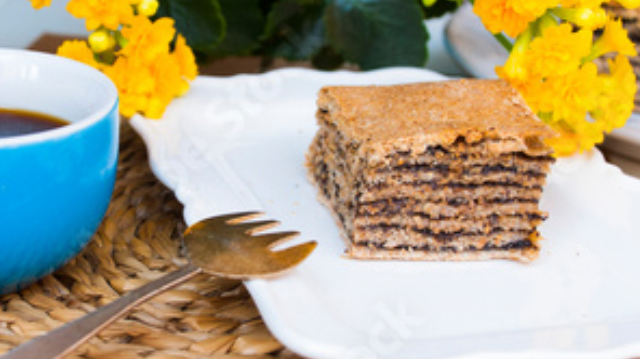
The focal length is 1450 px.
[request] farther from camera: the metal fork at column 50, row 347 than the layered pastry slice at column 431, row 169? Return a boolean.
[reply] False
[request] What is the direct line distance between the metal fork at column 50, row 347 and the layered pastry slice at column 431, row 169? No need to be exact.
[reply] 14cm.
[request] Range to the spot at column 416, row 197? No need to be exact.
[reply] 46cm.
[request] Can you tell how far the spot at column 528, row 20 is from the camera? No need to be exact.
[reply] 50cm.
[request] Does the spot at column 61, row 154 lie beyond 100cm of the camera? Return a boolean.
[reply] False
